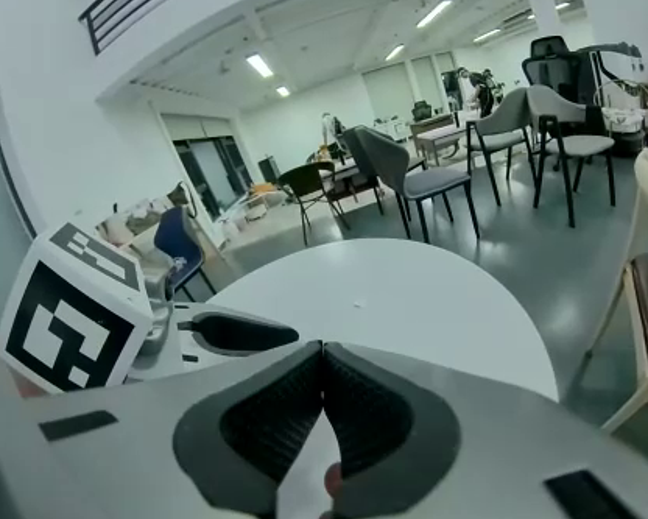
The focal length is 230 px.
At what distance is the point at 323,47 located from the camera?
12.187ft

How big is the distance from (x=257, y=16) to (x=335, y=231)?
300.4cm

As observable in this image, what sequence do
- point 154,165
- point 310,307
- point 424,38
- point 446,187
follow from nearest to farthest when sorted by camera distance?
point 310,307, point 446,187, point 154,165, point 424,38

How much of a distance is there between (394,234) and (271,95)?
5190mm

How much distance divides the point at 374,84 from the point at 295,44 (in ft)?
7.838

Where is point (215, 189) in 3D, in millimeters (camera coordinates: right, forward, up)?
(-2458, 4872, 1531)

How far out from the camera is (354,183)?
280.3cm

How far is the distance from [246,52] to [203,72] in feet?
2.868

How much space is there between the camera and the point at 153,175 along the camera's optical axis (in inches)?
112.38

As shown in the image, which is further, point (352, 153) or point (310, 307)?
point (352, 153)

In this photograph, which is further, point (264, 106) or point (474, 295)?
point (264, 106)

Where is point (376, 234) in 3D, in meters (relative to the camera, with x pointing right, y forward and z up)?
(0.454, 2.013, 0.211)

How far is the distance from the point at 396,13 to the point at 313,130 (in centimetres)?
321.1

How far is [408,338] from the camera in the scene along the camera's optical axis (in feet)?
0.843

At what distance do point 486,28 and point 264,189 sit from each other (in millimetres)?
7277

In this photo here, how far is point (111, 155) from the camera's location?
2.126 meters

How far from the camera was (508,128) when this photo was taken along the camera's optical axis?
4.048 ft

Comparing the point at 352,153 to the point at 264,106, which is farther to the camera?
the point at 264,106

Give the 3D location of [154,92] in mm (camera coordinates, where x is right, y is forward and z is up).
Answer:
(-2902, 2842, 2709)

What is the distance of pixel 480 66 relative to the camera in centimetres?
423.3

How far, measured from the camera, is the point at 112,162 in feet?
7.048

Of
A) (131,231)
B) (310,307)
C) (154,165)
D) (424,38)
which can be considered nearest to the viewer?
(310,307)

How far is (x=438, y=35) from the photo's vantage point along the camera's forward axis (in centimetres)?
401.3
